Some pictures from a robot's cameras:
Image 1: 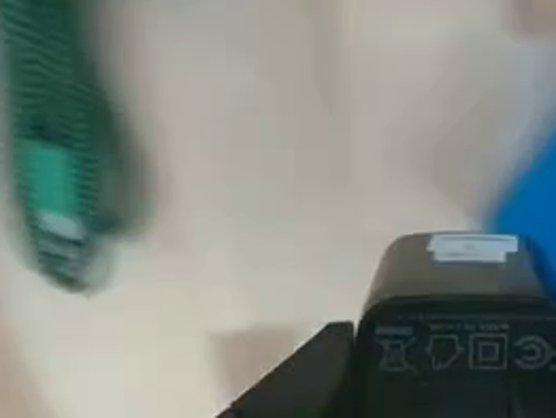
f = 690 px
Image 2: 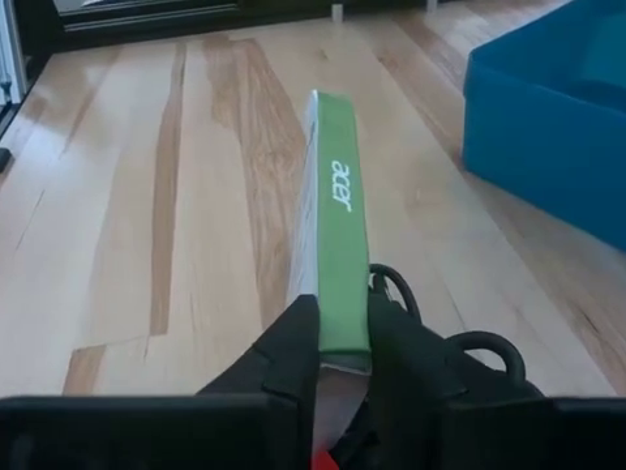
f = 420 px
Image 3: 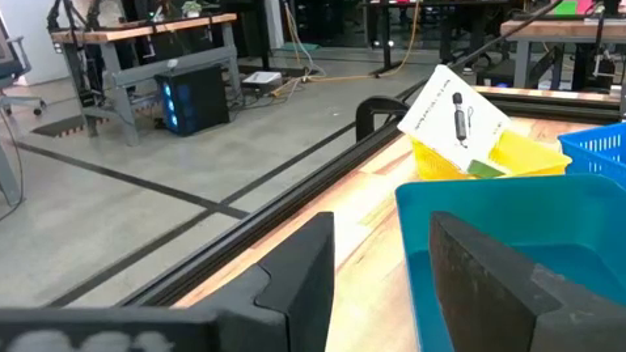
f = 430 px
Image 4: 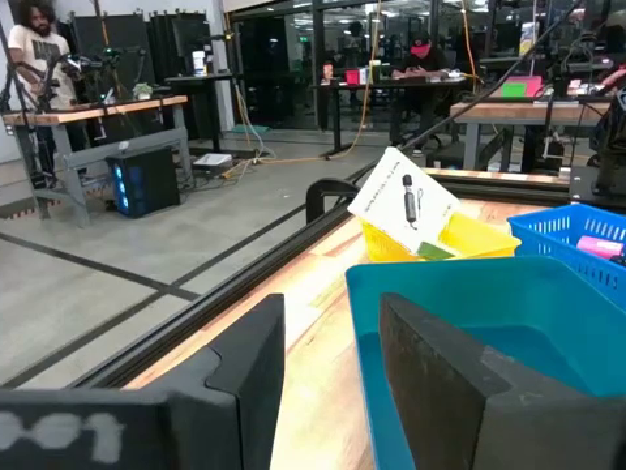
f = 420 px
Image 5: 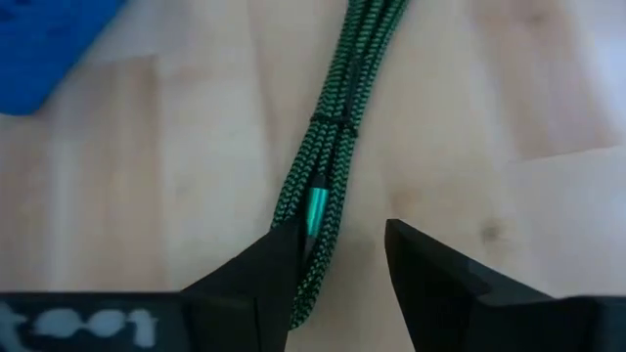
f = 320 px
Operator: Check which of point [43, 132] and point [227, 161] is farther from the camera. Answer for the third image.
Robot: point [43, 132]
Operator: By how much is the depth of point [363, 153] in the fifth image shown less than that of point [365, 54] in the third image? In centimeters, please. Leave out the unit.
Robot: 486.1
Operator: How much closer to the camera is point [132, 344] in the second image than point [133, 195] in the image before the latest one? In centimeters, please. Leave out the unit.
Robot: 295.8
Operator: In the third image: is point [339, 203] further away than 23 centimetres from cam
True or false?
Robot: true
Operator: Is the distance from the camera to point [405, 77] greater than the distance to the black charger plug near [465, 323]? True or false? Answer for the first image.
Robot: true
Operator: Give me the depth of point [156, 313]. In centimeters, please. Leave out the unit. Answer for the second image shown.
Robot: 20.1
